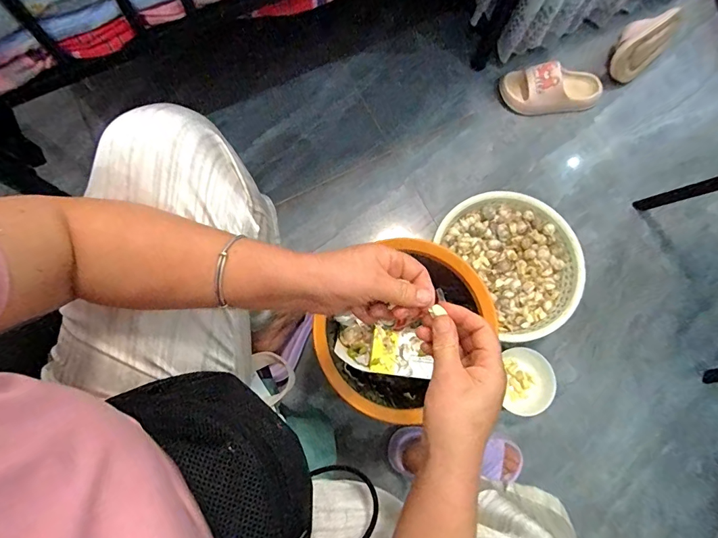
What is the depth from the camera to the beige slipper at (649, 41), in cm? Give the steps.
Edge pixels: (609, 75), (680, 7)
Physical size across the line of sight ~ 23.5 cm
Apparent size = sqrt((680 - 609)**2 + (75 - 7)**2) = 98 px
Focal length ~ 400 px
Distance = focal length * physical size / apparent size = 400 * 23.5 / 98 = 95.9 cm
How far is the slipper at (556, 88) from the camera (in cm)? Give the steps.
Edge pixels: (499, 93), (601, 82)
Physical size across the line of sight ~ 24.0 cm
Apparent size = sqrt((601 - 499)**2 + (93 - 82)**2) = 103 px
Distance = focal length * physical size / apparent size = 400 * 24.0 / 103 = 93.2 cm
